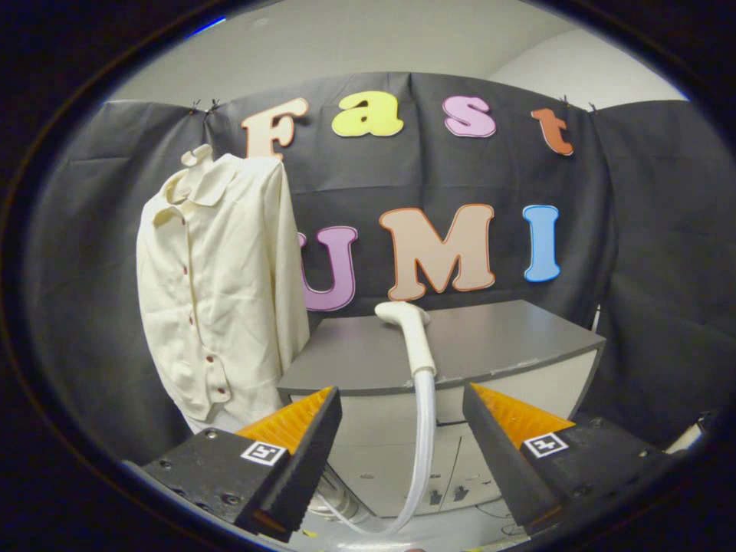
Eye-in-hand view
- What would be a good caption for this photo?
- A robot gripper faces a hanging garment and a cabinet with a hose-fed handheld device, in front of a black curtain with colorful letters.
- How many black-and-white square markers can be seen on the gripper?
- There are two square markers, one on each side of the gripper.
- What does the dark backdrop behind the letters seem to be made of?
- It seems to be made of black fabric, with visible folds and creases.
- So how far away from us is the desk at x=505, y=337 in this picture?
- 382mm
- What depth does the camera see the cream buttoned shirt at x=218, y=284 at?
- 357mm
